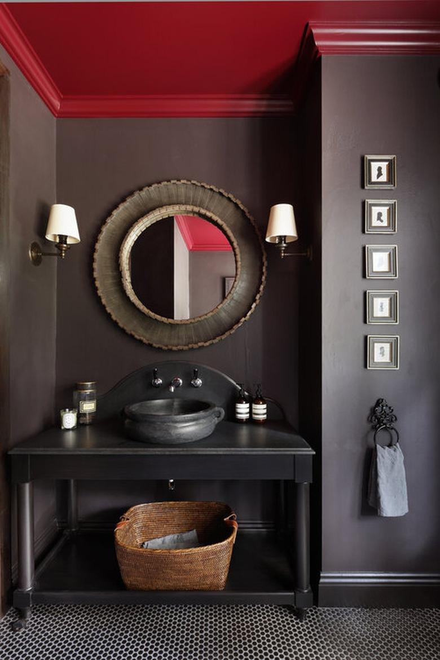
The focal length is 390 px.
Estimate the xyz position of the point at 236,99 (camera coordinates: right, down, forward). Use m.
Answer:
(0.10, -1.37, 2.33)

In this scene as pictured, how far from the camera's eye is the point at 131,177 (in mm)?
2381

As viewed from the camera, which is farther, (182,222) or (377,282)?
(182,222)

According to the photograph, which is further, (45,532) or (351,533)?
(45,532)

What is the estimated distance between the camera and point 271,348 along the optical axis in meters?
2.37

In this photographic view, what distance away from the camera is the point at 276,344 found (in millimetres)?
2371

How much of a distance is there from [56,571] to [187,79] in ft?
8.85

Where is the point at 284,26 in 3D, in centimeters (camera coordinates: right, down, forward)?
(30, -141, 182)

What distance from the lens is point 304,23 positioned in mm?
1810

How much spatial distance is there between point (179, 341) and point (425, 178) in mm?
1548

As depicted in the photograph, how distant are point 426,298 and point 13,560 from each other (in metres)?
2.37

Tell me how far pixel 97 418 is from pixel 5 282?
92cm

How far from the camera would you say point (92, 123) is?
238 centimetres

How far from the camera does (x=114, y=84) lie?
2227 millimetres

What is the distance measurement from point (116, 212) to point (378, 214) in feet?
4.80

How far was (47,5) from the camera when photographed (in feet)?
5.57

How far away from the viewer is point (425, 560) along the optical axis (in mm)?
1882

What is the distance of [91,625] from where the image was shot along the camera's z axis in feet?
5.81

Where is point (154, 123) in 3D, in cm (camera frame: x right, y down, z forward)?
(-40, -126, 238)

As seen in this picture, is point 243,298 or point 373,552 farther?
point 243,298

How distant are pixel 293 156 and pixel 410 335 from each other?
128cm
